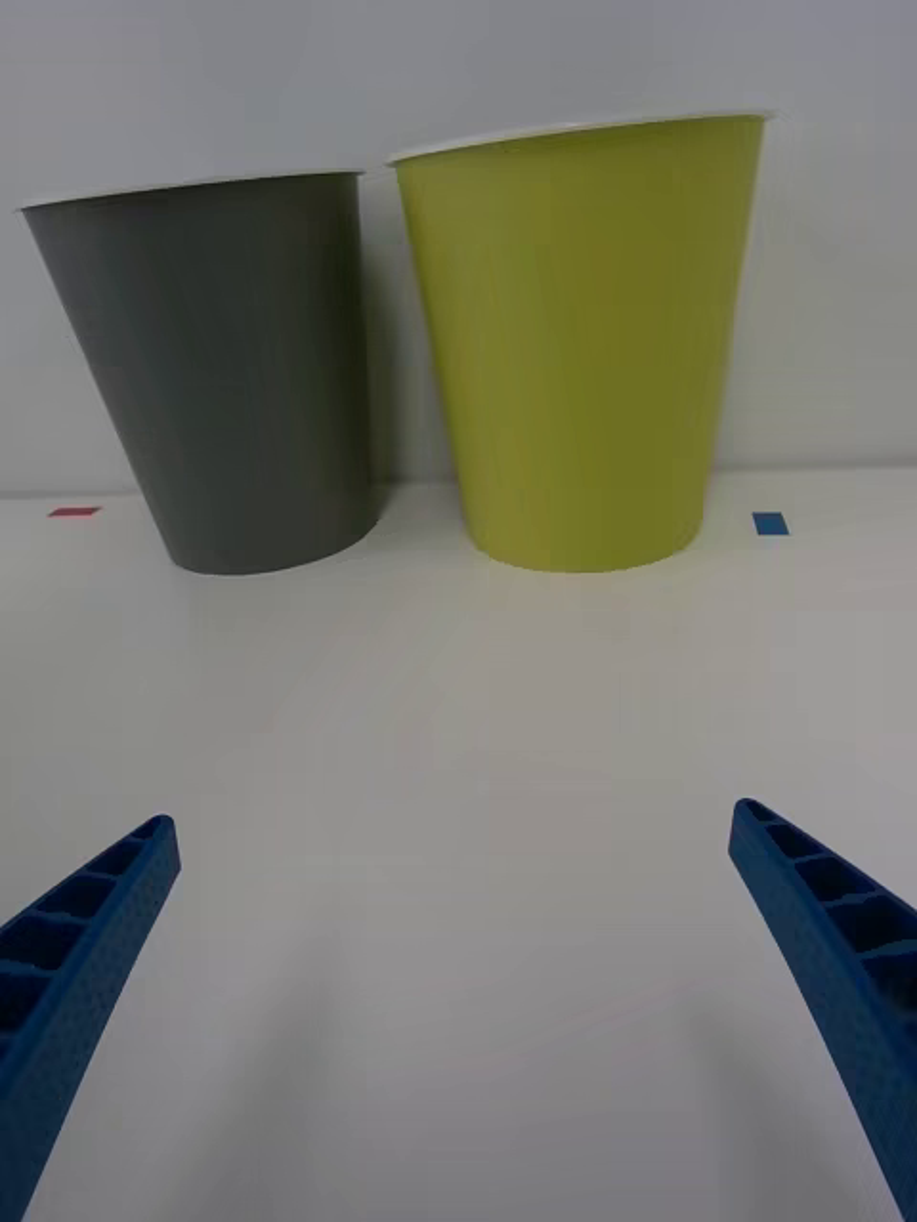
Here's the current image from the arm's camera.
Prompt: How wide is the gray bin at (224, 375), so I know how far to open the claw? [centimeters]
Response: 16.4 centimeters

Prompt: Could a parallel gripper set to 7 centimeters close around the light green bin at (581, 342)? True or false?
Response: false

Prompt: Camera distance of the light green bin at (581, 342)? [centimeters]
Response: 38.1 centimeters

Prompt: How much is the distance from the light green bin at (581, 342) to the gray bin at (224, 375)? [centimeters]
Response: 20.0 centimeters

